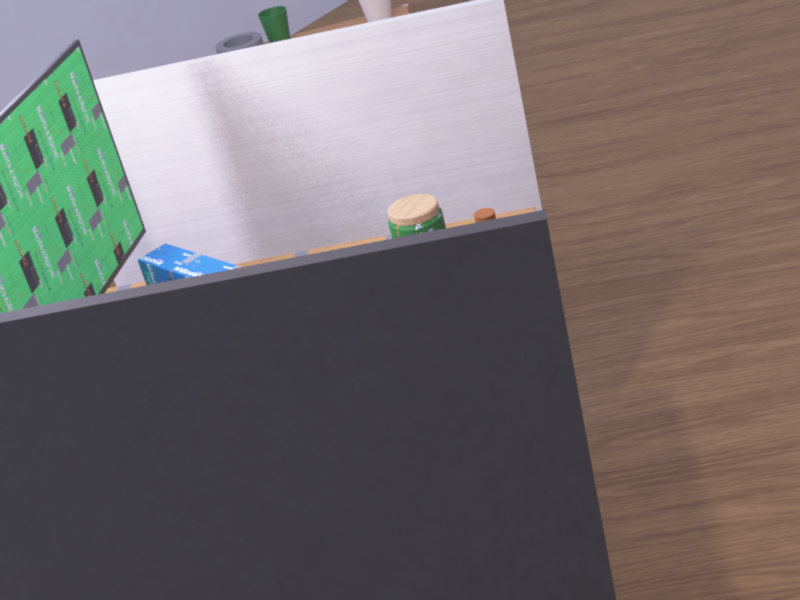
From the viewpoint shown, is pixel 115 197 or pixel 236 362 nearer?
pixel 236 362

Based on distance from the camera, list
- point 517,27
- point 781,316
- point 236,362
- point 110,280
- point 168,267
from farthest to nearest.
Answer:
point 517,27, point 781,316, point 110,280, point 168,267, point 236,362

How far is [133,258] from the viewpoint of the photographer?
2.534 meters

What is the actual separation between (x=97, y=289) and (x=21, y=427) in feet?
2.312

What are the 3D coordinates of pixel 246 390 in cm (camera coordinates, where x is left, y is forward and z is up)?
(15.2, 132.7, -9.0)

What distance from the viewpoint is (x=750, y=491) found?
255.0 centimetres

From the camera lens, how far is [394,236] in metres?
2.040

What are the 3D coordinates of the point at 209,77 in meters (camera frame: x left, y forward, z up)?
(0.334, 2.353, 0.391)

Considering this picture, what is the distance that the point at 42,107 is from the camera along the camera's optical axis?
1.928 m

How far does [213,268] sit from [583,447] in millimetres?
731

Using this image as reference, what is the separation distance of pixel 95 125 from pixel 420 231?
21.10 inches

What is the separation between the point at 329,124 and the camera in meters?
2.395

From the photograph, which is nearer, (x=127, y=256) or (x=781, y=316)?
(x=127, y=256)

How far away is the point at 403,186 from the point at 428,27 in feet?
0.997

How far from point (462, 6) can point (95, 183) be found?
2.282 feet

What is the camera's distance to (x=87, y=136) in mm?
2054

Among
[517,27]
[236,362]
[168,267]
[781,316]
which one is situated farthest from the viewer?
[517,27]

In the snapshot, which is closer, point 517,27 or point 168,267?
point 168,267

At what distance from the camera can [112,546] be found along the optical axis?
1428 millimetres

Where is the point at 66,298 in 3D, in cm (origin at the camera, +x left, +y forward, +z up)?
(48.3, 194.1, 0.2)

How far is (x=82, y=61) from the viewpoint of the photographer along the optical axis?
6.767 feet

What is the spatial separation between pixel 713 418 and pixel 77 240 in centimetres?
140.8

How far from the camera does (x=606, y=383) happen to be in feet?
9.700
